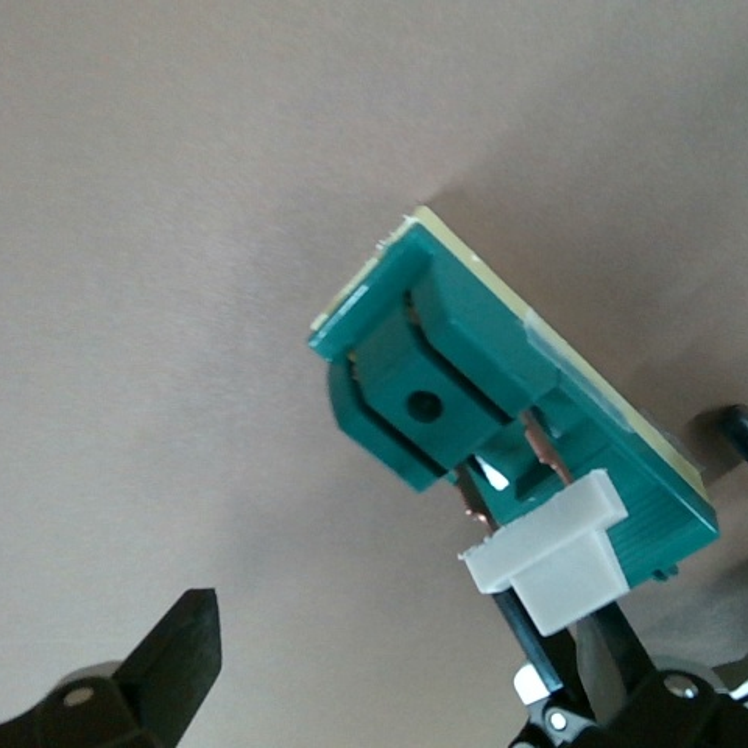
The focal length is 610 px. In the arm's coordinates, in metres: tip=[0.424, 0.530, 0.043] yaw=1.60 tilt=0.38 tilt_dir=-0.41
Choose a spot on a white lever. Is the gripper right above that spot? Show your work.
White lever: pixel (549, 546)
Spot straight below the gripper: (424, 495)
Error right in the picture ~ 0.039 m
Error up in the picture ~ 0.025 m, after correcting for the viewing angle (in raw pixels, the point is below the landing spot)
Picture right, in the arm's axes = (cos(yaw), sin(yaw)) = (cos(1.60), sin(1.60)) = (-0.029, 1.000)
Picture up, in the arm's axes = (-sin(yaw), cos(yaw)) = (-1.000, -0.029)
Move = error right * picture right + error up * picture up = 0.039 * (-0.029, 1.000) + 0.025 * (-1.000, -0.029) = (-0.026, 0.038) m
Target = tip + move = (0.424, 0.530) + (-0.026, 0.038) = (0.398, 0.568) m
Length of the move = sqrt((-0.026)**2 + 0.038**2) = 0.046 m
Lined up (within 0.02 m)? 0.046 >= 0.02, so no
